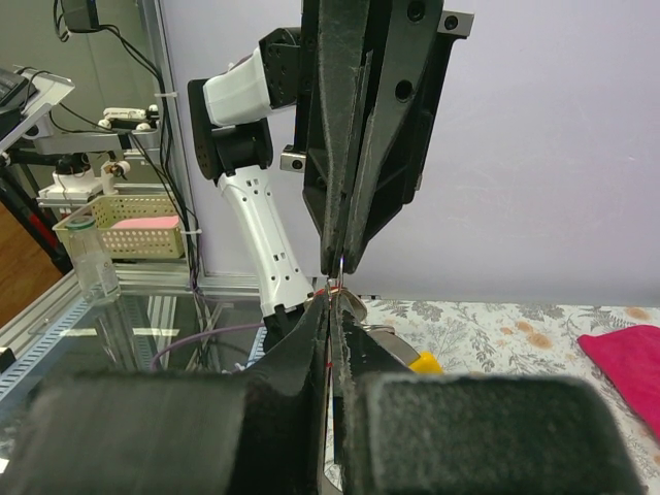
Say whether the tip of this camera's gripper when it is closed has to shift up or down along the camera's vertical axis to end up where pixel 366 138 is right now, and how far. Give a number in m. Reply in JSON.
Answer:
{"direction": "up", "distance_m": 0.066}

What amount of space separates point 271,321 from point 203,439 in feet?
1.613

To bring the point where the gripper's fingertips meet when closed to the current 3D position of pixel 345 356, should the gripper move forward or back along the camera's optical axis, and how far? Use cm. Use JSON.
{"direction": "back", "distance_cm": 6.2}

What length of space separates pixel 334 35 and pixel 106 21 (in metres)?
0.681

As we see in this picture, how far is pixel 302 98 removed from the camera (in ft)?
0.697

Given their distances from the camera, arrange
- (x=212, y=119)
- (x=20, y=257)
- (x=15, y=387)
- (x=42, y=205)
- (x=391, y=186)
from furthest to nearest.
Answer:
1. (x=20, y=257)
2. (x=42, y=205)
3. (x=15, y=387)
4. (x=212, y=119)
5. (x=391, y=186)

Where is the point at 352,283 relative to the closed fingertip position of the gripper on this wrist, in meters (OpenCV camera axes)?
(0.041, 0.048, 0.724)

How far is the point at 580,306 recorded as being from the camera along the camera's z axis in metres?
0.783

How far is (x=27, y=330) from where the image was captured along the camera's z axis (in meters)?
0.710

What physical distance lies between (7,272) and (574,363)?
2.360 metres

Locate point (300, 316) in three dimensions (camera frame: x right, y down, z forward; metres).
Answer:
(-0.042, 0.082, 0.518)

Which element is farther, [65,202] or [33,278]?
[33,278]

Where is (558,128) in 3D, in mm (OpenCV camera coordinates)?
(395, -218, 702)

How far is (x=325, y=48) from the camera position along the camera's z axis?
6.75 inches

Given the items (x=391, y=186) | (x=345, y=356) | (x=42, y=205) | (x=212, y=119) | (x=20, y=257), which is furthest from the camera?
(x=20, y=257)

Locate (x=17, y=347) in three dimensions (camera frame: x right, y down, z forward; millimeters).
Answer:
(-532, 160, 671)

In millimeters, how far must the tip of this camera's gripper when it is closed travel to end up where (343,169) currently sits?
54

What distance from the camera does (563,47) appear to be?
2.111 feet

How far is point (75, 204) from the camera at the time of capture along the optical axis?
49.03 inches

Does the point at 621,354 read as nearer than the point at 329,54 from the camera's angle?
No

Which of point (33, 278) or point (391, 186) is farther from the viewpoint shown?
point (33, 278)

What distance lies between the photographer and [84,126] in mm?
709

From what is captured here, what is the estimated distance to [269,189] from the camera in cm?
53.3

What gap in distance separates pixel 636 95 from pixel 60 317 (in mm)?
1092

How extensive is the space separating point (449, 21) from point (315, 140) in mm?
83

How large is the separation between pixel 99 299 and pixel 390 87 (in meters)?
0.780

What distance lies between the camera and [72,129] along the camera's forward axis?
2.309 feet
